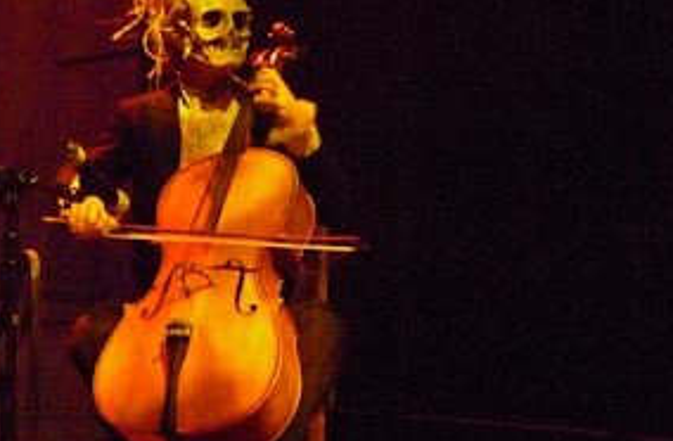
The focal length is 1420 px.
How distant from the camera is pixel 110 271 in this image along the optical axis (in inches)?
230

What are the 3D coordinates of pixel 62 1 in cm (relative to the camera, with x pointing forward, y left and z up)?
(572, 110, 88)

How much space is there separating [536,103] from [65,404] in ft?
7.48

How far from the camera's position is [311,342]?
3286mm

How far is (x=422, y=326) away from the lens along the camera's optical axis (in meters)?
5.04

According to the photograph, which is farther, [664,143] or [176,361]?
[664,143]

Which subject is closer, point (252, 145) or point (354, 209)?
point (252, 145)

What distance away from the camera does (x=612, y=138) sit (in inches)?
168

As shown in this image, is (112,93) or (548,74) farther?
(112,93)

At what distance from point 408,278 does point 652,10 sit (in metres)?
1.45

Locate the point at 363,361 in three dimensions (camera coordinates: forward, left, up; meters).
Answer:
(5.37, -0.10, -0.53)

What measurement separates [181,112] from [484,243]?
5.22 feet

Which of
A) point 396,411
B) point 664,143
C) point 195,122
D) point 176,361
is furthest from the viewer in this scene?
point 396,411

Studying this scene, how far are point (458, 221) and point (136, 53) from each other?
1684 millimetres

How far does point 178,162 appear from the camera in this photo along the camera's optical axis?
3434 mm

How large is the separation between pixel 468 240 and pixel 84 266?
5.62 feet

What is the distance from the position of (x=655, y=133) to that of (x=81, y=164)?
5.63ft

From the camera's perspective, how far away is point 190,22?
3307 mm

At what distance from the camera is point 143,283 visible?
354cm

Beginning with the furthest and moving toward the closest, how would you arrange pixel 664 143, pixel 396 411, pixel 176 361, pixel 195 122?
pixel 396 411, pixel 664 143, pixel 195 122, pixel 176 361

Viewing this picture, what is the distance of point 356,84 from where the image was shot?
546cm

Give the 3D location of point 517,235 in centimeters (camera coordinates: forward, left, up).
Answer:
(460, -58, -5)

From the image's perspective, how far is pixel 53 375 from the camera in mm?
5610
